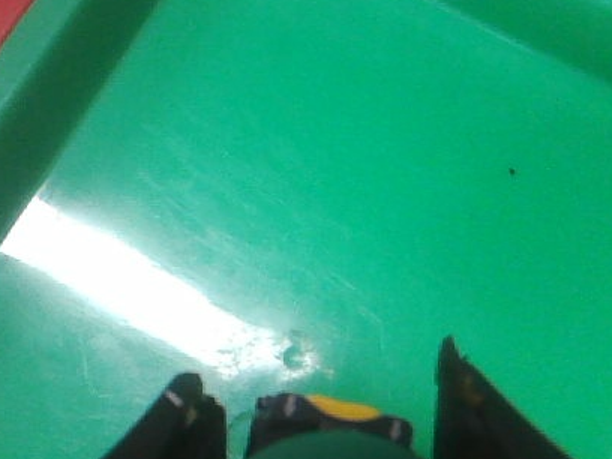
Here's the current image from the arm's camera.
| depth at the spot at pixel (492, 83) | 274 mm |
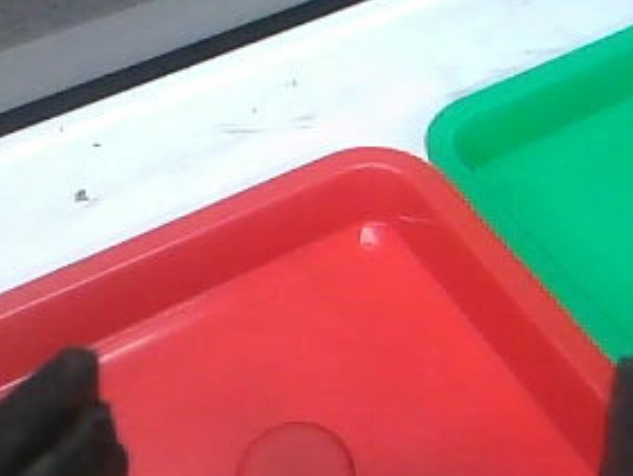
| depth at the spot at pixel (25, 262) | 524 mm |
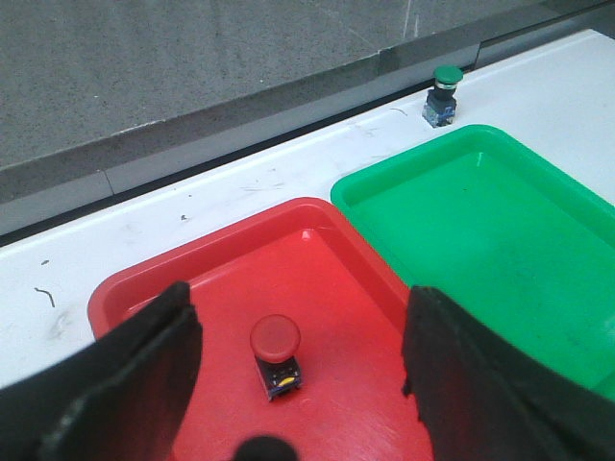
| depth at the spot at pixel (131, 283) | 452 mm |
